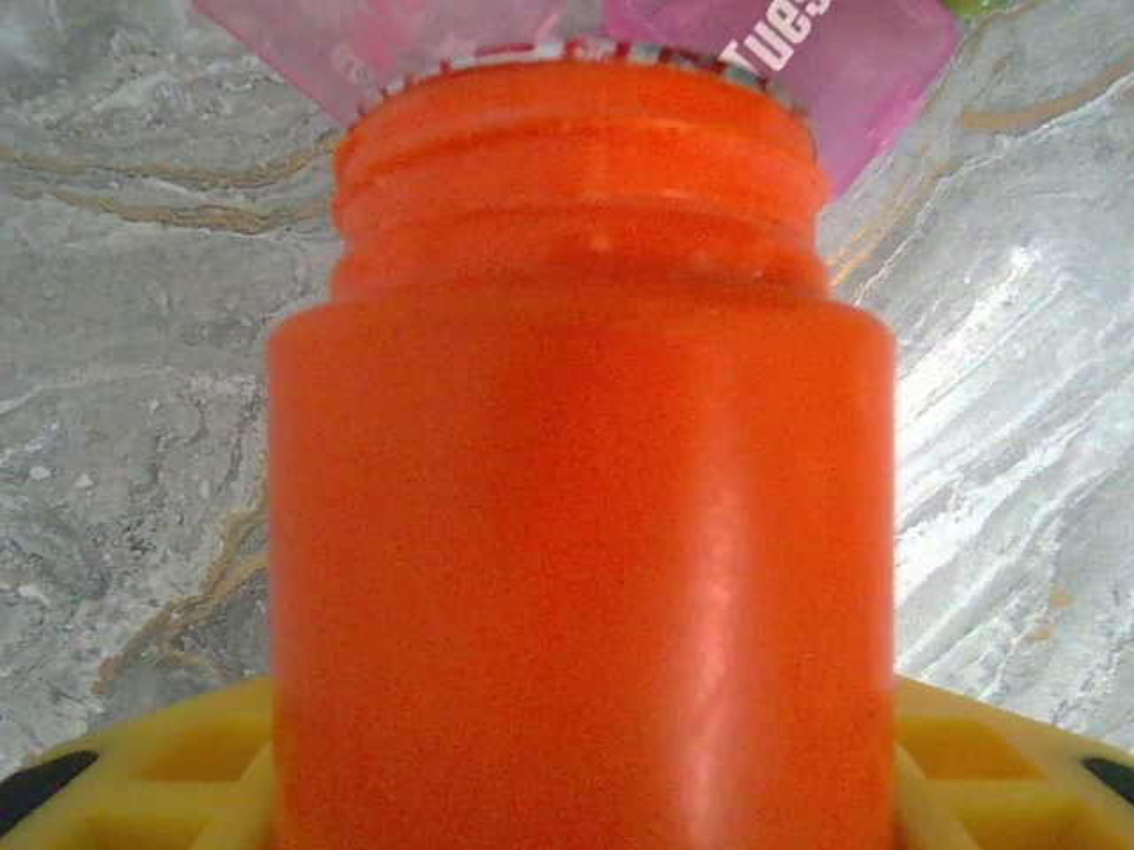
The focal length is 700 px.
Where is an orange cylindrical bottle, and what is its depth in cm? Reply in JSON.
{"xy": [580, 424], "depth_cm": 4.9}
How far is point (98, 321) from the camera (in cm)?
10.7
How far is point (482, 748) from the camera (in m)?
0.049
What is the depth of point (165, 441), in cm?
11.1
